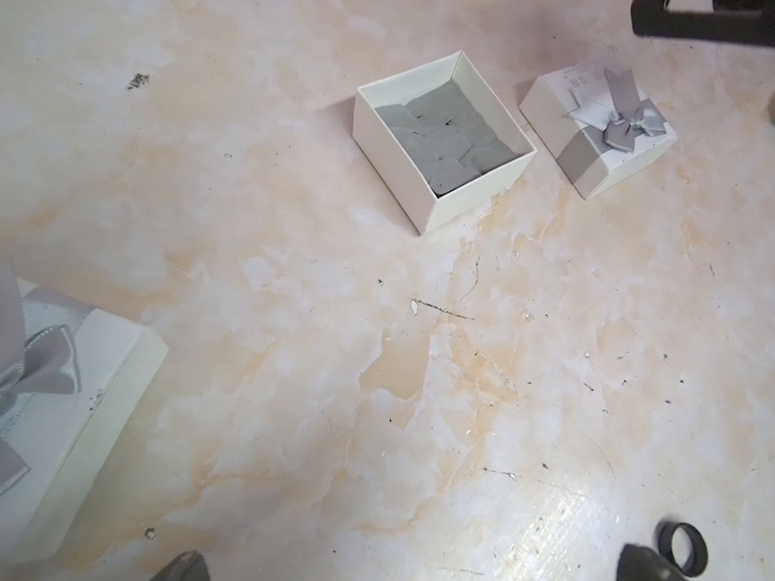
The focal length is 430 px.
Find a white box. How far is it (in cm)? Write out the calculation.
Position in the image: (431, 209)
Edges: (396, 74), (485, 201)
Size in pixels = sqrt((485 - 396)**2 + (201 - 74)**2) = 155 px
Actual size ~ 8.5 cm
Depth = focal length * actual size / size in pixels = 430 * 8.5 / 155 = 23.6 cm
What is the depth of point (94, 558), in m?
0.155
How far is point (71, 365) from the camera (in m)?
0.136
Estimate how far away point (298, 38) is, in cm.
25.8
